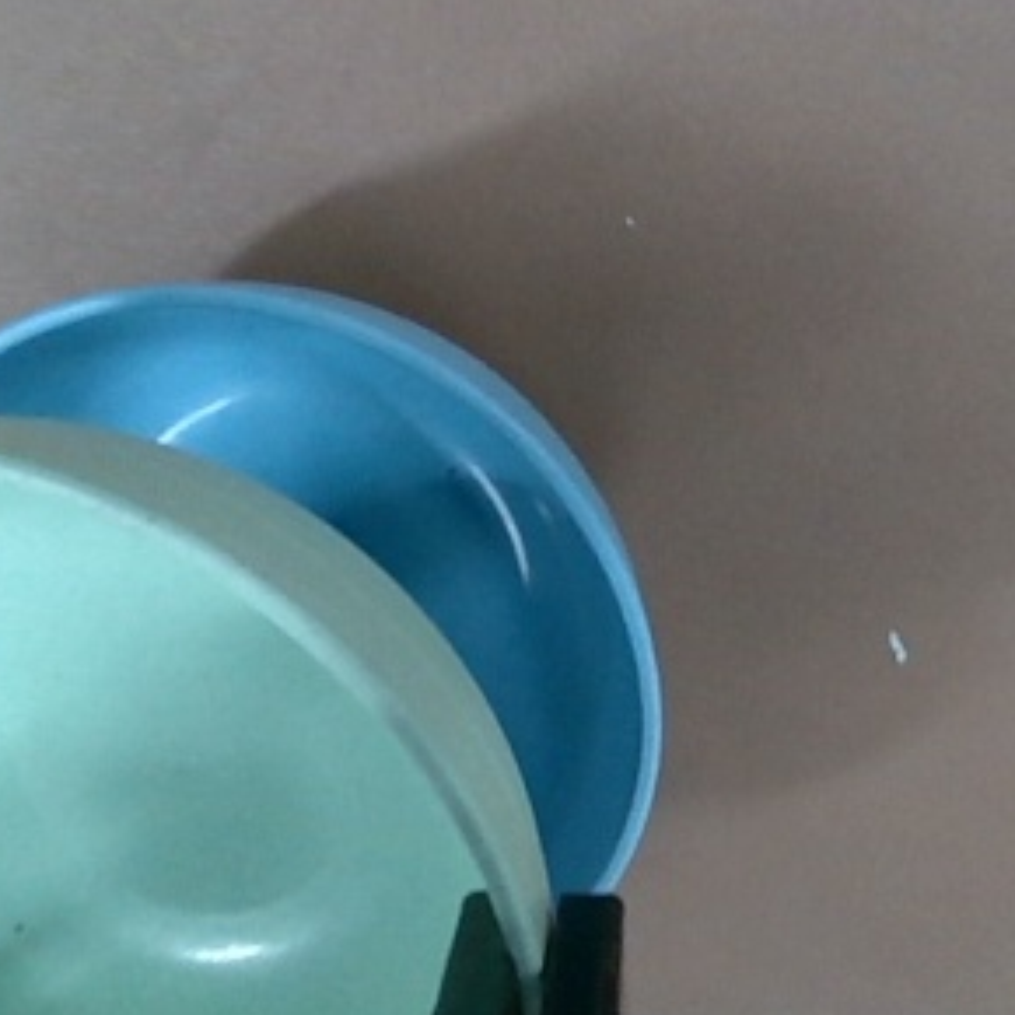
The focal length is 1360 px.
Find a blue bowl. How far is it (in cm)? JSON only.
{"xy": [449, 523], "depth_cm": 23.4}
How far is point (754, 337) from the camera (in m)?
0.237
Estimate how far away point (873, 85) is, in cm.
22.0
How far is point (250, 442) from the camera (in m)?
0.232
